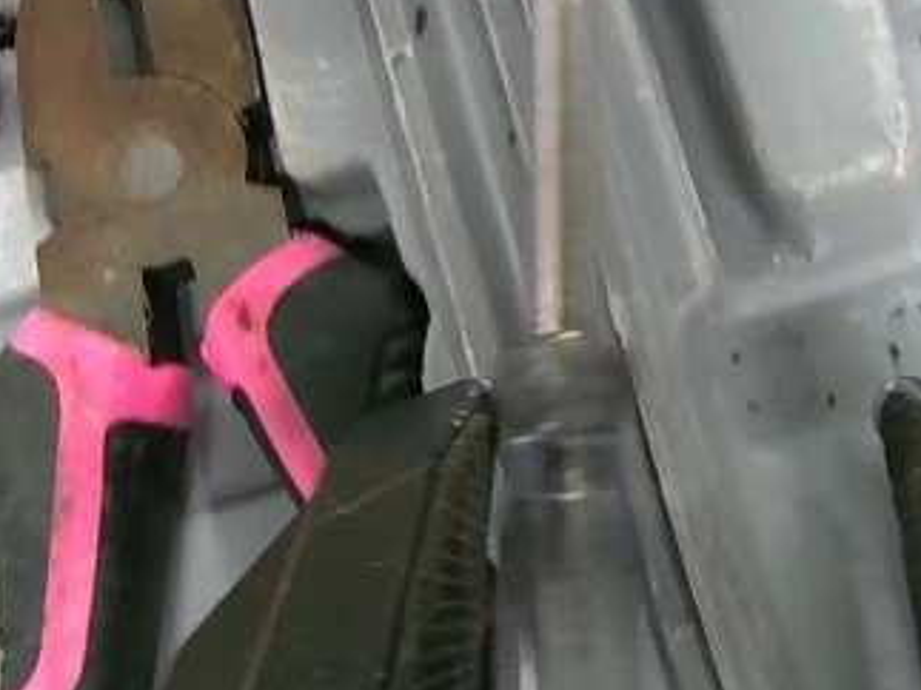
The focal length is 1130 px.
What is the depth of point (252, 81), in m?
0.122
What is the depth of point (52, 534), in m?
0.112
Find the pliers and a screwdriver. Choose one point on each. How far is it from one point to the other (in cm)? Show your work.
Pliers: at (135, 38), depth ~ 12.3 cm
Screwdriver: at (566, 386), depth ~ 9.8 cm
Difference in the image plane ~ 6.0 cm
Depth difference = 12.3 - 9.8 = 2.5 cm
Total distance = sqrt(difference in the image plane**2 + depth difference**2) = sqrt(6.0**2 + 2.5**2) = 6.5 cm
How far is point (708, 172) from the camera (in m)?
0.114
